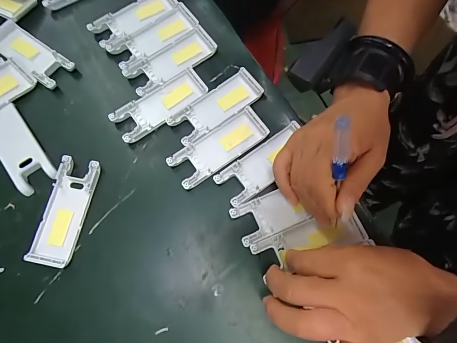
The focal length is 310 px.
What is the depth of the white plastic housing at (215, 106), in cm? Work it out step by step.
Edge pixels: (181, 141), (260, 85)
True size ≈ 10.6 cm
Size in pixels = sqrt((260 - 181)^2 + (141 - 85)^2) = 97 px
Distance = focal length * true size / size in pixels = 310 * 10.6 / 97 = 33.9 cm
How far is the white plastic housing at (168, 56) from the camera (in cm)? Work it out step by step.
Edge pixels: (127, 78), (208, 34)
True size ≈ 10.5 cm
Size in pixels = sqrt((208 - 127)^2 + (78 - 34)^2) = 92 px
Distance = focal length * true size / size in pixels = 310 * 10.5 / 92 = 35.4 cm
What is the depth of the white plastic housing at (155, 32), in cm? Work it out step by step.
Edge pixels: (111, 54), (193, 15)
True size ≈ 10.7 cm
Size in pixels = sqrt((193 - 111)^2 + (54 - 15)^2) = 91 px
Distance = focal length * true size / size in pixels = 310 * 10.7 / 91 = 36.5 cm
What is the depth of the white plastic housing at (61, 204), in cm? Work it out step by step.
Edge pixels: (92, 160), (50, 266)
True size ≈ 11.3 cm
Size in pixels = sqrt((92 - 50)^2 + (266 - 160)^2) = 114 px
Distance = focal length * true size / size in pixels = 310 * 11.3 / 114 = 30.7 cm
